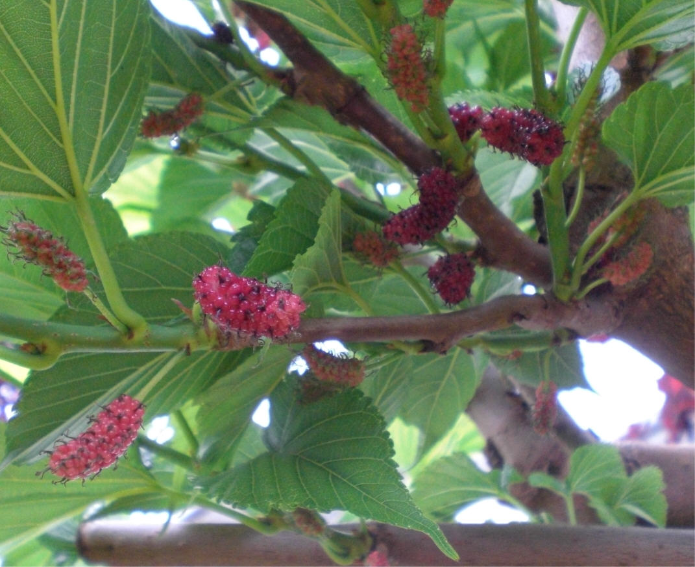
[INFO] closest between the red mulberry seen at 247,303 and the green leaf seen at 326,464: red mulberry
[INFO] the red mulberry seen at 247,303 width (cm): 1.1
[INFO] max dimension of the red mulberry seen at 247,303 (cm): 2.3
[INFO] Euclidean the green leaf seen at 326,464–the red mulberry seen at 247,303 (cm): 7.3
